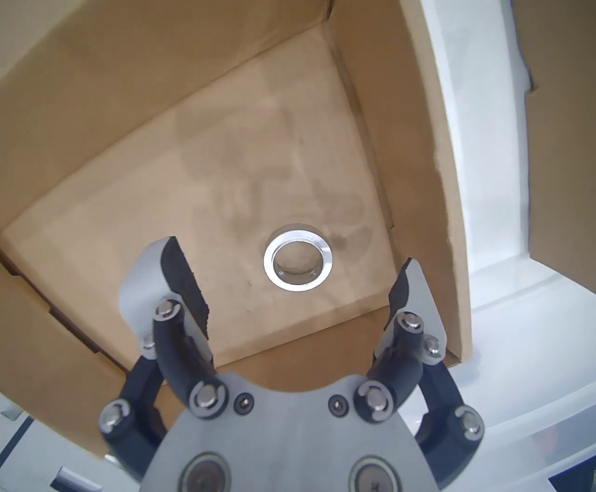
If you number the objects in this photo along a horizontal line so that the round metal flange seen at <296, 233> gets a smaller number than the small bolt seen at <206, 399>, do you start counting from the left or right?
right
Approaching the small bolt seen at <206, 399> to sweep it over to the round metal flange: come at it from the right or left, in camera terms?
left
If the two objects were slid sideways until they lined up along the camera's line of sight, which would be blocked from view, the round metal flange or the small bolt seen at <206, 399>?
the round metal flange
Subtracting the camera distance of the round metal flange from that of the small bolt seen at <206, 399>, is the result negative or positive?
negative
